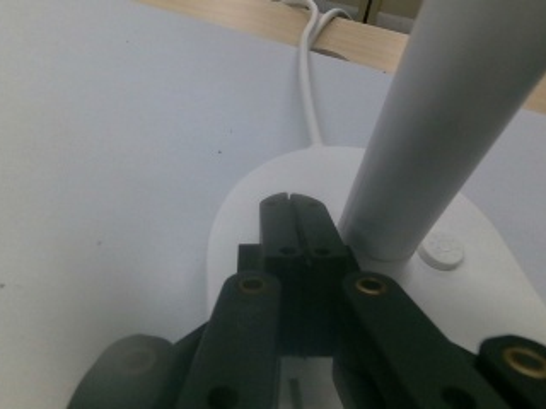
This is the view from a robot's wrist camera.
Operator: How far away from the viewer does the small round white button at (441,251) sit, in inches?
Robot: Its depth is about 5 inches.
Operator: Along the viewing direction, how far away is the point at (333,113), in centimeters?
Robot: Estimated at 21 centimeters.
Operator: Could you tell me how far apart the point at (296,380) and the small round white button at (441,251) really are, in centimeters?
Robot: roughly 6 centimeters
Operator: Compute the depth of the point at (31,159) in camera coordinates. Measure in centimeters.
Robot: The camera is 17 centimeters from the point at (31,159).
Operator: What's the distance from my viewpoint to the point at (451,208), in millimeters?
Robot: I'd estimate 130 millimeters.
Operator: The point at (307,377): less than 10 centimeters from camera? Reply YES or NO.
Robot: YES.
